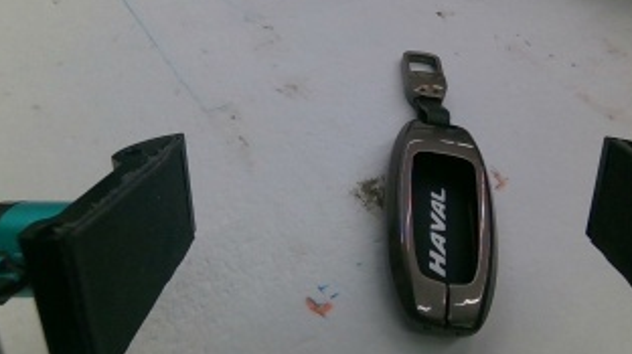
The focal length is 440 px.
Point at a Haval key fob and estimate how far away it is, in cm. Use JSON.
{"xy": [436, 189], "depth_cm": 17.8}
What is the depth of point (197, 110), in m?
0.21
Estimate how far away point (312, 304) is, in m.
0.15
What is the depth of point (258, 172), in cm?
18.6
